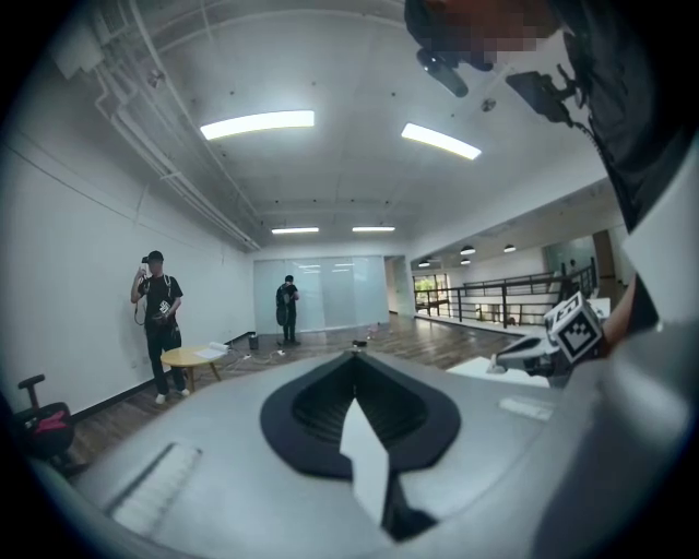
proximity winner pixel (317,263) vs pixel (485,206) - pixel (485,206)
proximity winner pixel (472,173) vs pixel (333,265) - pixel (472,173)
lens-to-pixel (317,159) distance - 2.7 m
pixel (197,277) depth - 2.4 m
